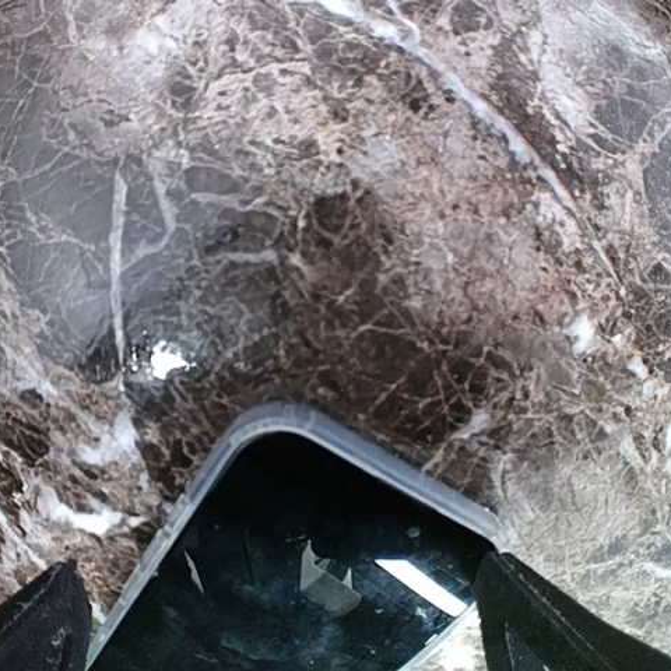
sideways and up-down end effector shift to the black phone at (271,559): left by 0.3 cm / up by 0.2 cm
the black phone at (271,559) approach-axis distance ahead of gripper: 0.8 cm
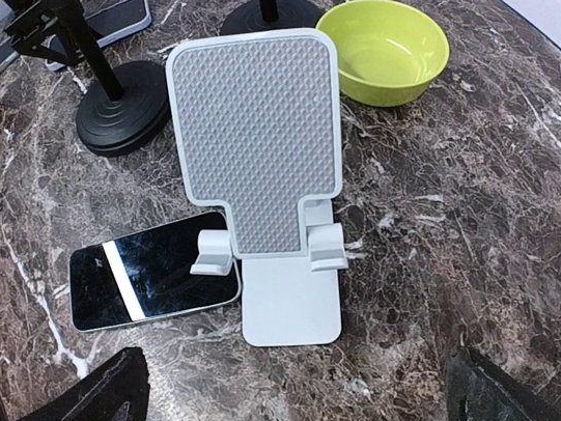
sideways and up-down end effector shift to the white phone stand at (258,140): left by 1.5 cm / up by 4.7 cm
the green bowl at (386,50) approach-axis distance ahead of gripper: 27.6 cm
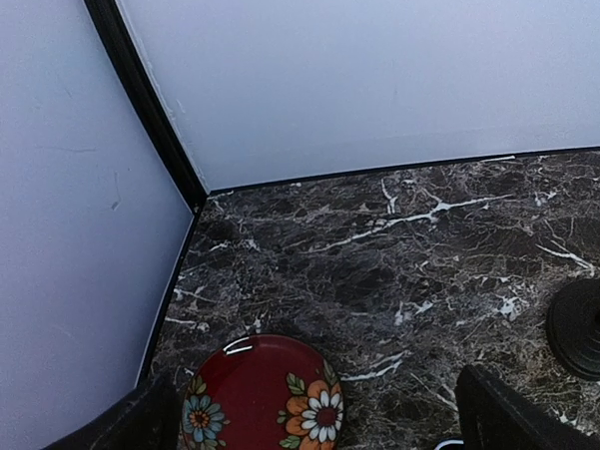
sideways and up-down end effector shift to the red floral plate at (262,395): left by 5.0 cm / down by 19.0 cm
the red floral plate approach-axis distance ahead of gripper: 13.3 cm
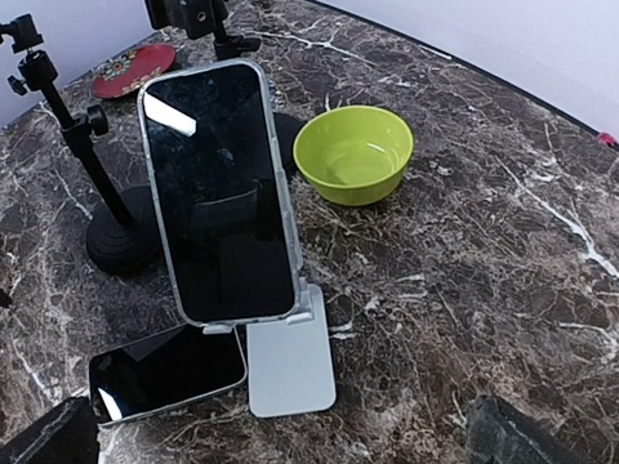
the white stand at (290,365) approach-axis distance ahead of gripper: 18.1 cm
